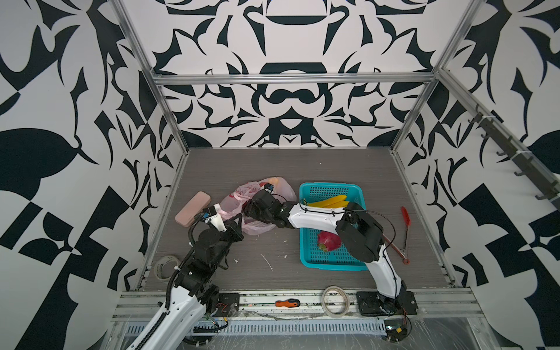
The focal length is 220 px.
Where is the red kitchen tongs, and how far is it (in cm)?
(406, 218), 94.9 cm
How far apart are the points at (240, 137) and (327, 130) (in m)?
0.483
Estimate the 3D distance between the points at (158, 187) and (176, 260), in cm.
38.2
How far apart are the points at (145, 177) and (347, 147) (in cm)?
103.2
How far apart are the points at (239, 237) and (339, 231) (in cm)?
32.7
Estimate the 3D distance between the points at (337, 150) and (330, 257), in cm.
61.2
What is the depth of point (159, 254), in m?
0.867
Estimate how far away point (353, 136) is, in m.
1.244
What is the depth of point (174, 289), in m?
0.552
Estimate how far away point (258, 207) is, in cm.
74.9
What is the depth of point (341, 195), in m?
0.976
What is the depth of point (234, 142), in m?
1.265
